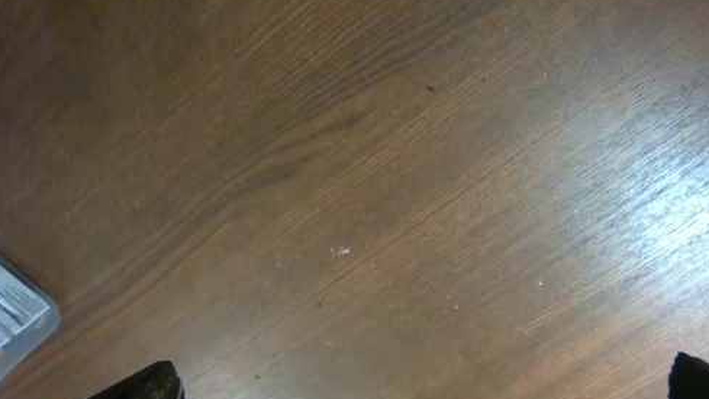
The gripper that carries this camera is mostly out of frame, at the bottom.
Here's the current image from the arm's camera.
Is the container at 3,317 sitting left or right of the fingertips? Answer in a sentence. To line up with the container at 3,317, the gripper must shift left.
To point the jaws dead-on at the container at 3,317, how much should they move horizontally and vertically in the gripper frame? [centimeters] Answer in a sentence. The in-plane displacement from the gripper axis to the container at 3,317 amounts to 24.3 centimeters to the left and 10.0 centimeters down.
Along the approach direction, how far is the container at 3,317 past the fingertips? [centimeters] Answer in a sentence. The container at 3,317 lies ahead of the gripper tips, along the gripper axis, by 15.5 centimeters.
